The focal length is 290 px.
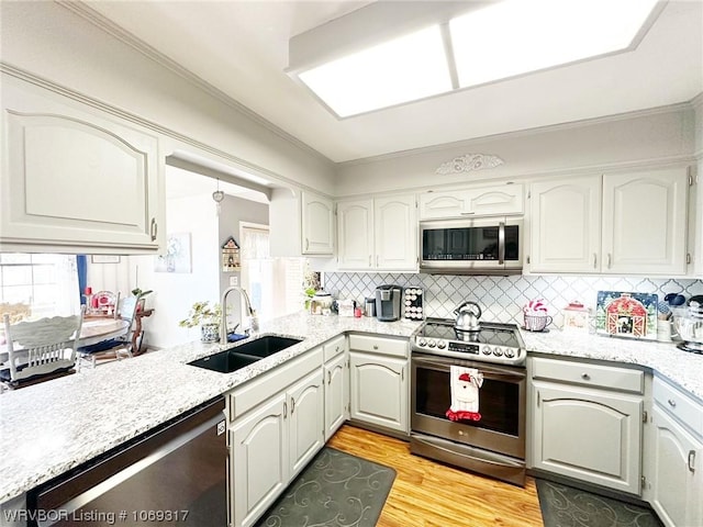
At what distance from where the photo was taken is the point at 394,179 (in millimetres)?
2736

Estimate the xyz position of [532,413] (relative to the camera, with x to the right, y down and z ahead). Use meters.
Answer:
(1.23, 1.02, 1.96)

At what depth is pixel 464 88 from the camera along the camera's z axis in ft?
4.53

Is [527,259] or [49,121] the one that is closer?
[49,121]

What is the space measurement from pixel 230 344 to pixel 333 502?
1179mm

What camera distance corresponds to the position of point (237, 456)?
4.72 feet

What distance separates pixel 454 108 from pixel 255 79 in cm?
124

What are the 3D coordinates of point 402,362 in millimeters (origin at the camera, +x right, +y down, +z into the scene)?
(410, 798, 2311)

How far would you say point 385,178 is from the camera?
2.78 metres

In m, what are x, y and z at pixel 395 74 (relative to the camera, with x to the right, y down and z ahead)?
(0.20, -0.86, 1.31)

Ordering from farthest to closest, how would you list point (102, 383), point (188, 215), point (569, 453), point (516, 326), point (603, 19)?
1. point (188, 215)
2. point (516, 326)
3. point (569, 453)
4. point (102, 383)
5. point (603, 19)

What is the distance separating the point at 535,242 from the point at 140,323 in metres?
5.00

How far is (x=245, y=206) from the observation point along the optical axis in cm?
427

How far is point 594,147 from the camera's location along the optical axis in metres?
2.07

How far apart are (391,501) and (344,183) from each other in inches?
103

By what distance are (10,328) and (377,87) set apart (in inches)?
128

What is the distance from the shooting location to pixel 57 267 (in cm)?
411

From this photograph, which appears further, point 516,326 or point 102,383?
point 516,326

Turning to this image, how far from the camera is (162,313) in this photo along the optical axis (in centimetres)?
452

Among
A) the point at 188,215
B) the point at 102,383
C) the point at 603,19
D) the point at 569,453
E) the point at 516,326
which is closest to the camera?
the point at 603,19

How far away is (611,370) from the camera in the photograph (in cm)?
176

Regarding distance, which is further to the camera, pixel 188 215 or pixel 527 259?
pixel 188 215

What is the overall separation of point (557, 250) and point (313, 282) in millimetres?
2380
